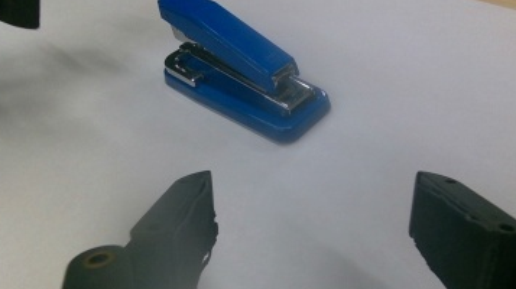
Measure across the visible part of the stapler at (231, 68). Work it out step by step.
Actual size ~ 6.2 cm
Edge pixels: (205, 106), (258, 32)
Apparent size = sqrt((258 - 205)**2 + (106 - 32)**2) = 91 px
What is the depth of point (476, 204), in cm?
7.6
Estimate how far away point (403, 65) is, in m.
0.237
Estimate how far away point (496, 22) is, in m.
0.264
